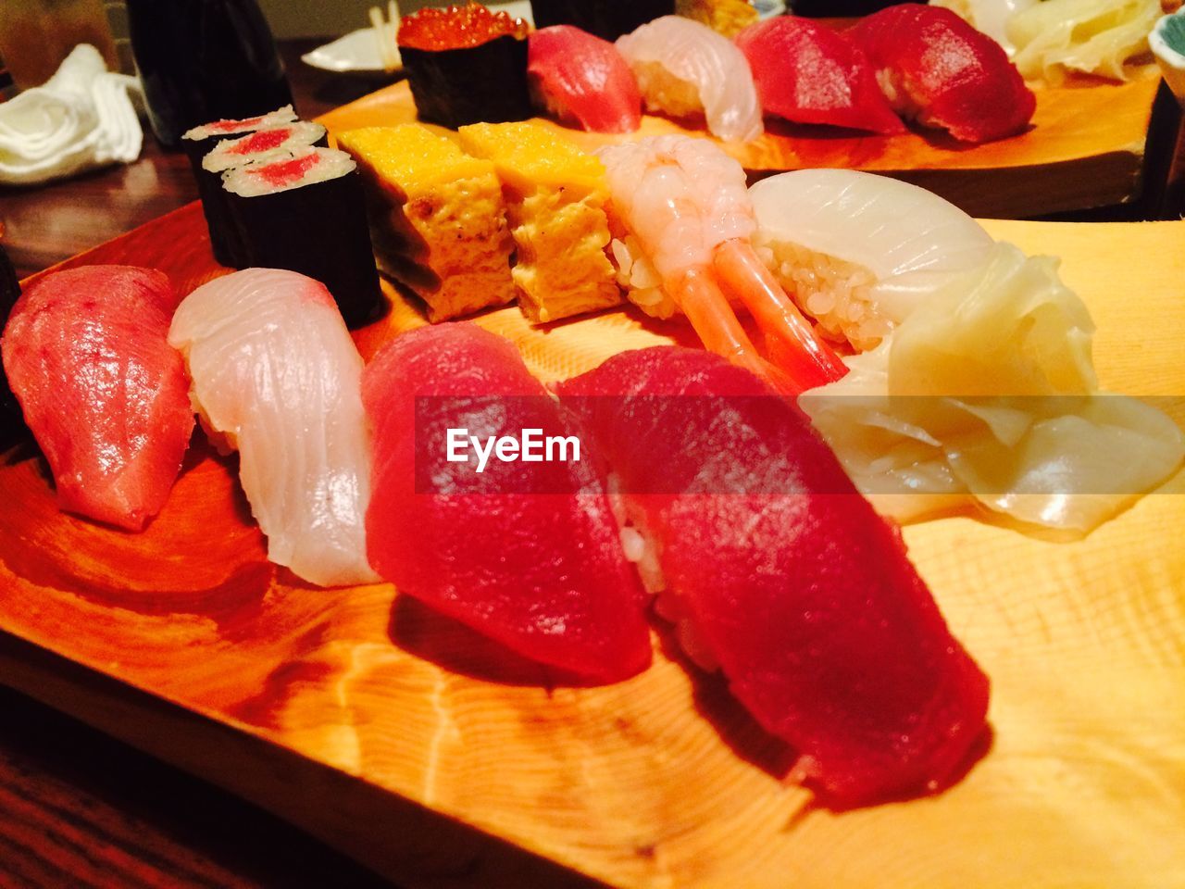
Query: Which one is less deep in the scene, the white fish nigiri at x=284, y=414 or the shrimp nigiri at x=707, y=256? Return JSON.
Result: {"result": "white fish nigiri"}
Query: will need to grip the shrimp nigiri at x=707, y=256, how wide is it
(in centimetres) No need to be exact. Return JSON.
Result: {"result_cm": 3}
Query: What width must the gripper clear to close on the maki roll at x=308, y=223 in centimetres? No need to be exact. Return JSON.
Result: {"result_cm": 3}
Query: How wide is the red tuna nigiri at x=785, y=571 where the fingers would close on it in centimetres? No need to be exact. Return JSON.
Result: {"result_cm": 3}
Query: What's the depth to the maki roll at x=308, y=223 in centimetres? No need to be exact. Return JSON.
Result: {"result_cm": 23}
